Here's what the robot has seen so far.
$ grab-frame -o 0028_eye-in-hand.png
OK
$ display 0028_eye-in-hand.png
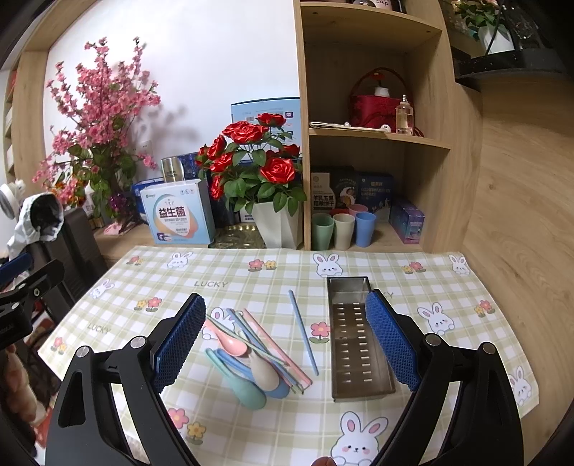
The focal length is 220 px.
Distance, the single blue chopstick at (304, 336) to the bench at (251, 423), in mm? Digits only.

195

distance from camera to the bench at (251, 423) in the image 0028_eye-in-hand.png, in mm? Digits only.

243

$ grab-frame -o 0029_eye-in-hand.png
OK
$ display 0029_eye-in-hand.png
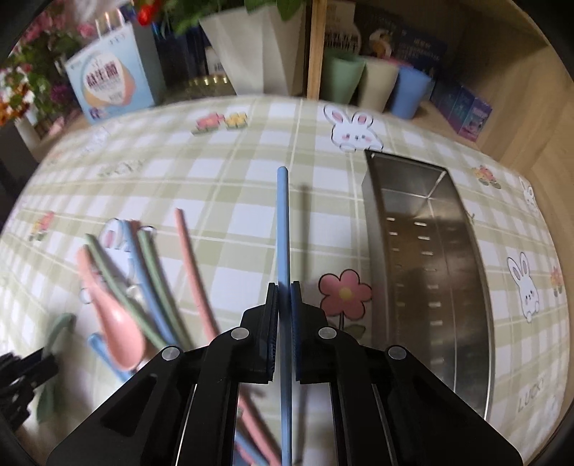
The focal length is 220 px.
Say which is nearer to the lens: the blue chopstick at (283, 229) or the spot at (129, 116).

blue chopstick at (283, 229)

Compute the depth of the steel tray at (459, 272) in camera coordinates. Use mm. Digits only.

145

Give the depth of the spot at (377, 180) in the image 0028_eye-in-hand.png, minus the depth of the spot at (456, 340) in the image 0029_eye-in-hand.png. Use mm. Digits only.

670

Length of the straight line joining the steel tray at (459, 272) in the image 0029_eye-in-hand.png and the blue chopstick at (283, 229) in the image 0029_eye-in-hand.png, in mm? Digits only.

156

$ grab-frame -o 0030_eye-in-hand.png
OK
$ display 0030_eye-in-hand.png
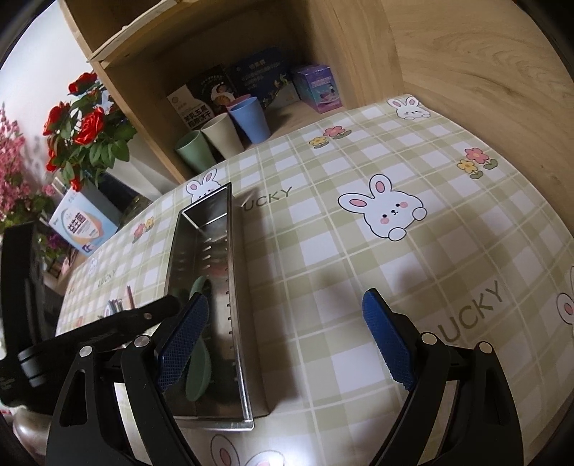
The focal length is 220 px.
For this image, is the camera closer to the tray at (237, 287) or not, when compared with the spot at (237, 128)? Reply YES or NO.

YES

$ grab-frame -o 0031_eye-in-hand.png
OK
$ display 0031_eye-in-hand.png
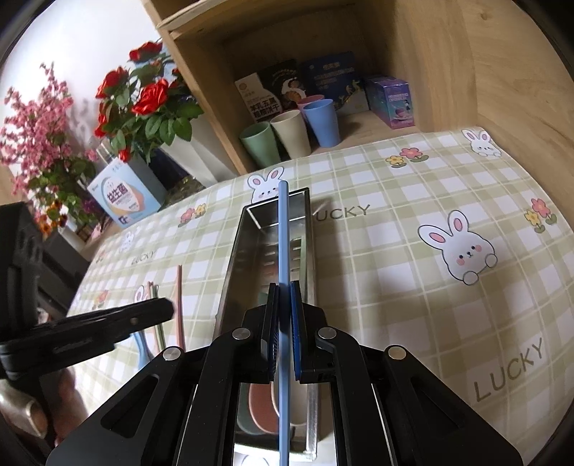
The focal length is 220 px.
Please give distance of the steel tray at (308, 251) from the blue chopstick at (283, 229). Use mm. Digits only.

70

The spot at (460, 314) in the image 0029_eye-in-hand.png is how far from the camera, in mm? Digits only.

137

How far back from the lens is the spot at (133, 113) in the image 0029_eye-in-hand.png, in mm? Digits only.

324

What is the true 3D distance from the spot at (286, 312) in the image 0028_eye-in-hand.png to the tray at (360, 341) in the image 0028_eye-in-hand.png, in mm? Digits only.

165

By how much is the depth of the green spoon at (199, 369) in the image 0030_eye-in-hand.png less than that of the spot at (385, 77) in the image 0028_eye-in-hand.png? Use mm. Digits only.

431

